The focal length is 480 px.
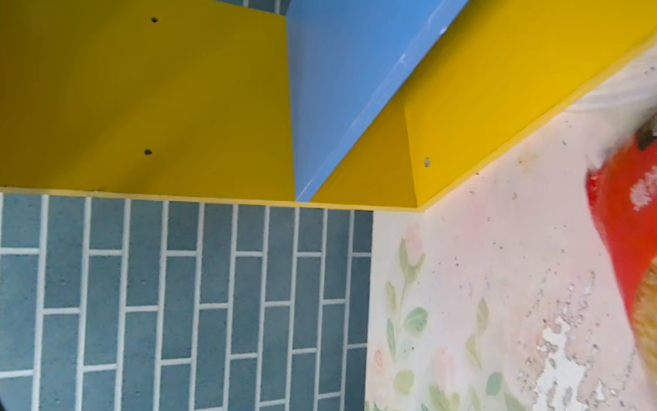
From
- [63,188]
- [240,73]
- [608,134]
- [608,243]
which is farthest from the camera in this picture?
[240,73]

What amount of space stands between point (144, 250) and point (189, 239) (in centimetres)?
5.3

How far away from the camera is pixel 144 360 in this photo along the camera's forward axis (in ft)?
2.012

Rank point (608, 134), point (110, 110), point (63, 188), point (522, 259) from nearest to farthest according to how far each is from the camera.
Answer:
point (608, 134), point (522, 259), point (63, 188), point (110, 110)

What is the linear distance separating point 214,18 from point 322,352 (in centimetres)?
42.8

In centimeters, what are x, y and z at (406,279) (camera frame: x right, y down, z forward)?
(9.3, 8.0, 54.8)

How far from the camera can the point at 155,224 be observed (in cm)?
61.4

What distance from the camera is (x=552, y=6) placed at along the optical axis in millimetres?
334

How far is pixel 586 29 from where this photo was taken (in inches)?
11.99

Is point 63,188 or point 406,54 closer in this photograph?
point 406,54

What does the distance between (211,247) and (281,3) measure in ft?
1.043

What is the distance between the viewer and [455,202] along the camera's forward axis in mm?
460

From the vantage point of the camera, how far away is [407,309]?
0.541 metres

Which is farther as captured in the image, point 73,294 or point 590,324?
point 73,294

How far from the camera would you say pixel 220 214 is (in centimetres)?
64.0

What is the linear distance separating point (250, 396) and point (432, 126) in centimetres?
41.2

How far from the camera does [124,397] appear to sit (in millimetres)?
607

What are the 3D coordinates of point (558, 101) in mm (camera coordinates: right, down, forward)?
(164, -68, 326)

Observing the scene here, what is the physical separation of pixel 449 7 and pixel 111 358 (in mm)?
546

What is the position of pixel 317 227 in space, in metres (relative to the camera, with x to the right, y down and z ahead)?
(-0.010, 0.031, 0.684)

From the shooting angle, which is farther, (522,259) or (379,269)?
(379,269)

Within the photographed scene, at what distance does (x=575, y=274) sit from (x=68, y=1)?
470 millimetres

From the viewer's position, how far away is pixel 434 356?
484 millimetres
